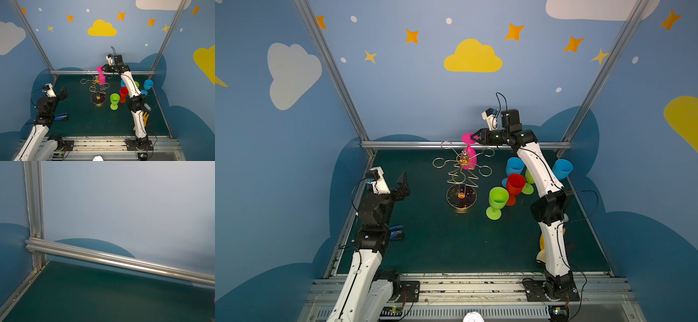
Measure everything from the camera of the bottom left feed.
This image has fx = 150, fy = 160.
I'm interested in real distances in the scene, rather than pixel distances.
How much distance lies between the spot at pixel column 190, row 240 and the spot at pixel column 97, row 231, point to point?
13.6 in
Camera distance of the spot at pixel column 190, row 240?
20.1 in
Between the spot at pixel column 178, row 185 and the spot at pixel column 87, row 244, what's closest to the camera?
the spot at pixel column 178, row 185
Roughly how far is the spot at pixel column 87, row 244 from the spot at pixel column 200, row 264 in the actual scene?
18.2 in
What is the distance between the camera and the spot at pixel column 113, row 212?
20.2 in
